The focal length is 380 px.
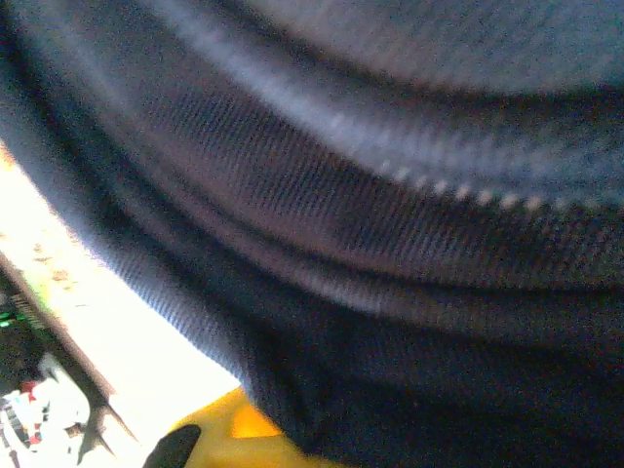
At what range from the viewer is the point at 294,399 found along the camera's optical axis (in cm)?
7.1

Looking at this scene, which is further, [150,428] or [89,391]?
[89,391]

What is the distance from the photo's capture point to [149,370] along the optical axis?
0.217 metres

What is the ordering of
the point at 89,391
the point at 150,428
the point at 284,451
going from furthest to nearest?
the point at 89,391
the point at 150,428
the point at 284,451

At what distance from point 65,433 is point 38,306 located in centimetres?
9.3

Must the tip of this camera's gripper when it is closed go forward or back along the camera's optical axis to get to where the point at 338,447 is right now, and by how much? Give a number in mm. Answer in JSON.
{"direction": "back", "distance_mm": 35}

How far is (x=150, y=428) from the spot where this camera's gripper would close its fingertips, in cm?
18.1

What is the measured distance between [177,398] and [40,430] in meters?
0.172

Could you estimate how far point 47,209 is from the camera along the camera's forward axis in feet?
0.853

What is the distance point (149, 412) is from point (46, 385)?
112 mm

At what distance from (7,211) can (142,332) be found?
0.178m

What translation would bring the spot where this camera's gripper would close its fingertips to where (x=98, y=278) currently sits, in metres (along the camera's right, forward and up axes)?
(-0.135, 0.141, 0.008)

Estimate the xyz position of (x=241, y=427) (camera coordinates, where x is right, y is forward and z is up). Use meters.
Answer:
(-0.013, 0.069, -0.035)

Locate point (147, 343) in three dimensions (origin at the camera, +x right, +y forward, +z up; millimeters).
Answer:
(-95, 214, -62)

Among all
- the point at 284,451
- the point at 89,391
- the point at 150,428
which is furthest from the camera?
the point at 89,391

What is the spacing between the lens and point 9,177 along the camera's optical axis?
0.286 meters

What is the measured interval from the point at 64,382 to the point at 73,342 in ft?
0.090

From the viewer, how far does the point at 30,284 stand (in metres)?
0.285

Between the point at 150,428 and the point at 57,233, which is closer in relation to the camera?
the point at 150,428

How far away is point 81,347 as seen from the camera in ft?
0.838

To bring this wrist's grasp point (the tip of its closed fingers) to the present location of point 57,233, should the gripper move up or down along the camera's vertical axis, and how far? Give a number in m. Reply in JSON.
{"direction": "up", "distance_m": 0.036}

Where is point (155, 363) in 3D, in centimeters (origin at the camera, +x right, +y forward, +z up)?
(-9.0, 21.3, -7.3)

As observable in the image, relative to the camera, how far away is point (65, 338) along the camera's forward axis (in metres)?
0.266

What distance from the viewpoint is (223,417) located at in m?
0.066

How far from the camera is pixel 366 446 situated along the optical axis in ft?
0.196

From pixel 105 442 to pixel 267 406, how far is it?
9.87 inches

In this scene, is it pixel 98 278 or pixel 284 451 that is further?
pixel 98 278
